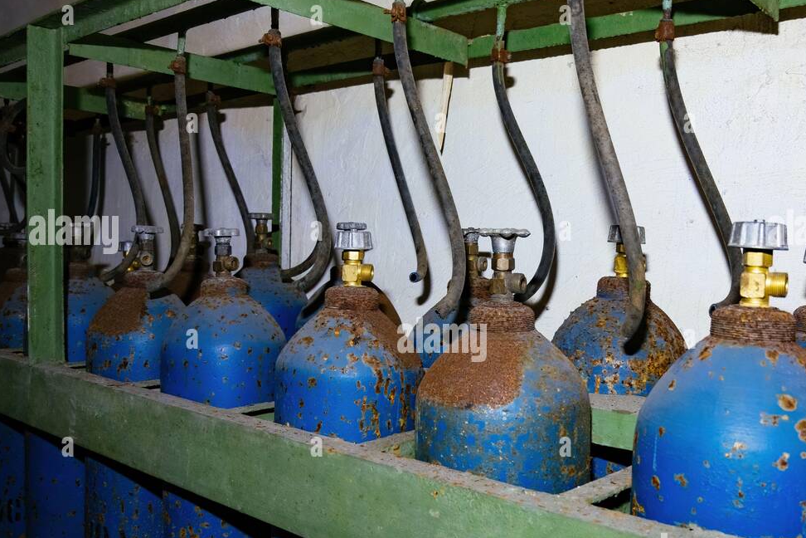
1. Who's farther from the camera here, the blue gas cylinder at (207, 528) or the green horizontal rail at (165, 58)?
the green horizontal rail
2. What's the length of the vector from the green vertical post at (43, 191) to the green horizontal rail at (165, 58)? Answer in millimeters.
~519 millimeters
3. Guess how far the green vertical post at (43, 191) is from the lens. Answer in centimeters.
~216.7 centimeters
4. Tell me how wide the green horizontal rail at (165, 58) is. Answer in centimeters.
~5.0 centimeters
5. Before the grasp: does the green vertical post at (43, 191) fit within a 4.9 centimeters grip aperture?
no
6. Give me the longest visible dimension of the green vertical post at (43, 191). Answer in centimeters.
~63.1 centimeters
